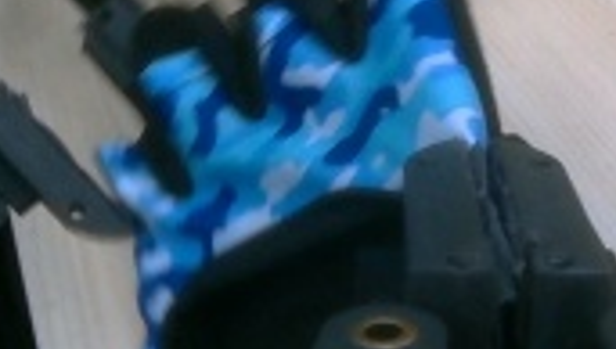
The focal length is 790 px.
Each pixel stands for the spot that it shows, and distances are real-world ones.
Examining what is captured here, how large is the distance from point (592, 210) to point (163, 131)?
10.8 centimetres

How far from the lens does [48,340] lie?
212mm

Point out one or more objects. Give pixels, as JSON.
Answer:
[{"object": "blue camouflage glove", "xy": [308, 106]}]

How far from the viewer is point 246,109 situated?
0.531 ft

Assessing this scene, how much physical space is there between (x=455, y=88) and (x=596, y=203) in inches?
3.86

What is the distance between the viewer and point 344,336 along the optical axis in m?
0.070

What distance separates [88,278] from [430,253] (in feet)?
0.528

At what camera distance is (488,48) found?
235 millimetres

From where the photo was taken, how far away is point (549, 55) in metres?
0.228

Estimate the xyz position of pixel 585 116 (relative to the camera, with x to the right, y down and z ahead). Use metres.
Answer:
(0.078, -0.016, 0.212)

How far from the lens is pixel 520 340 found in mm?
76

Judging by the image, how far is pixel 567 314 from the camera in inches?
2.91

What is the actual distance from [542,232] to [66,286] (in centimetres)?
16.8

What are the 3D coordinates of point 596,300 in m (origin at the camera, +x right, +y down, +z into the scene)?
(0.028, 0.012, 0.074)

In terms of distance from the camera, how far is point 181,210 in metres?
0.162
